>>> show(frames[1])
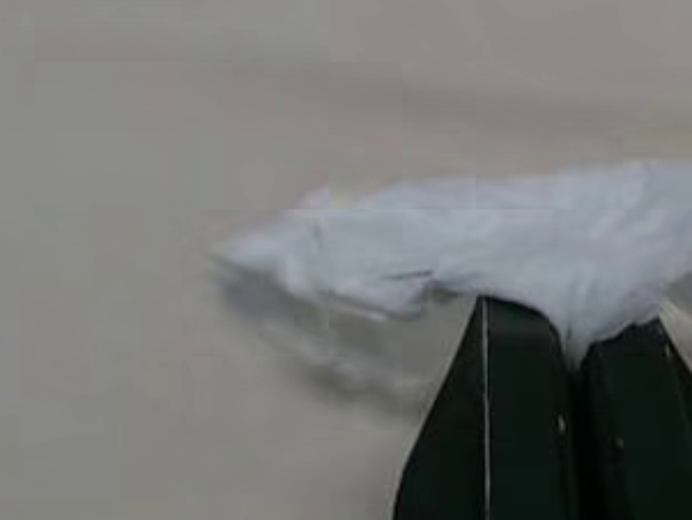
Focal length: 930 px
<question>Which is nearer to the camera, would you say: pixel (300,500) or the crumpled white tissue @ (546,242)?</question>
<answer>The crumpled white tissue @ (546,242).</answer>
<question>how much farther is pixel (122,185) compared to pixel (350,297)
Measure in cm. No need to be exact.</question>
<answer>Around 11 centimetres.</answer>
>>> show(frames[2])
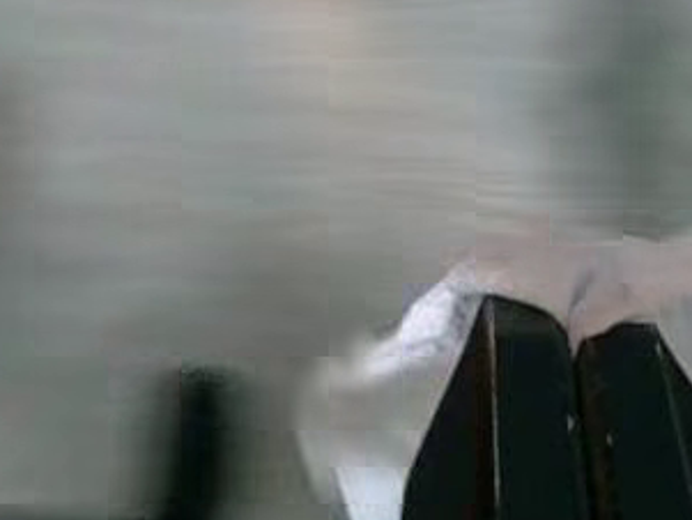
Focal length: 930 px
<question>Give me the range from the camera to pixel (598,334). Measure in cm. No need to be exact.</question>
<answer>Around 9 centimetres.</answer>
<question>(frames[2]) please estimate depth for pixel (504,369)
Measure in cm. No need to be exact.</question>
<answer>Around 8 centimetres.</answer>
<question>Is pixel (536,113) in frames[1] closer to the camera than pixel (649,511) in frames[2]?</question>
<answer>No.</answer>
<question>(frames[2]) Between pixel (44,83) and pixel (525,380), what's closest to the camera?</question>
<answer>Pixel (525,380).</answer>
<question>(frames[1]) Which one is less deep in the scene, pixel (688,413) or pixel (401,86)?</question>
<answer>Pixel (688,413).</answer>
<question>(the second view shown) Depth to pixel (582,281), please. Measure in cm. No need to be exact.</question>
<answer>Around 10 centimetres.</answer>
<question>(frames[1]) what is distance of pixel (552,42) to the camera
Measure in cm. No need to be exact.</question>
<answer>Around 24 centimetres.</answer>
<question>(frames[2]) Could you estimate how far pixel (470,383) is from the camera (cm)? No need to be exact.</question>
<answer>Around 8 centimetres.</answer>
